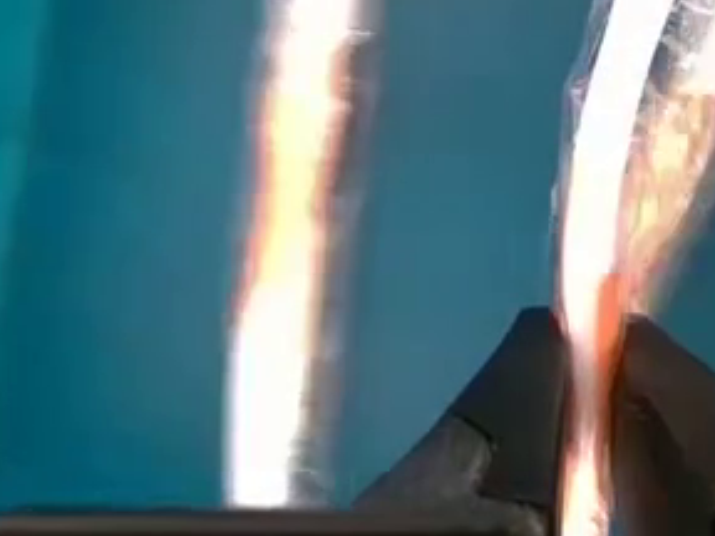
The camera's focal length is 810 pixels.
Can you tell how far point (18, 35) is from the camera (centimeters)? Format: JSON
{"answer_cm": 15.7}
Tell me the distance between point (706, 375) and the orange handle at (654, 130). In centimeters, please. Format: JSON
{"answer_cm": 5.9}
depth of point (351, 261)
In centimeters, please. Format: JSON
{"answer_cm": 15.9}
Give an estimate of the distance between point (18, 35) and point (207, 197). In centimeters, please. Format: JSON
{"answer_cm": 4.4}
Compute the norm of the vector from point (351, 261) to point (500, 405). In centimeters, please. Format: JSON
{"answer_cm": 8.6}
Need depth of point (706, 375) from the camera. In centimeters, please. Format: JSON
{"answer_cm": 8.0}
